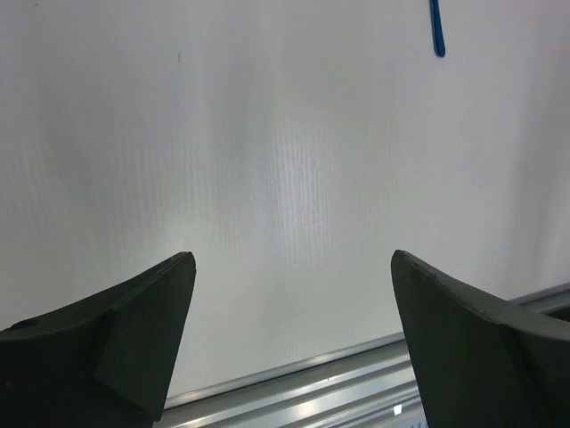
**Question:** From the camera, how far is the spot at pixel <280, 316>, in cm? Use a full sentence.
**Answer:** The spot at pixel <280, 316> appears at a camera distance of 32.0 cm.

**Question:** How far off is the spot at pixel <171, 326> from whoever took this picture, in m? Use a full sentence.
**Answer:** The spot at pixel <171, 326> is at a depth of 0.121 m.

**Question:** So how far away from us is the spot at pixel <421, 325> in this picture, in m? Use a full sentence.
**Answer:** From where the picture was taken, the spot at pixel <421, 325> is about 0.113 m away.

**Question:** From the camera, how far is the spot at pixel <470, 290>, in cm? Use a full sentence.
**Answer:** The distance between the lens and the spot at pixel <470, 290> is 9.8 cm.

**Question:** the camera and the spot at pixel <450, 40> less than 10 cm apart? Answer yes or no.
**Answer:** No

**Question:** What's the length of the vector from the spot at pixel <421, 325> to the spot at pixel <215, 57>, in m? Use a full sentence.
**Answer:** A string stretched from the spot at pixel <421, 325> to the spot at pixel <215, 57> would measure 0.226 m.

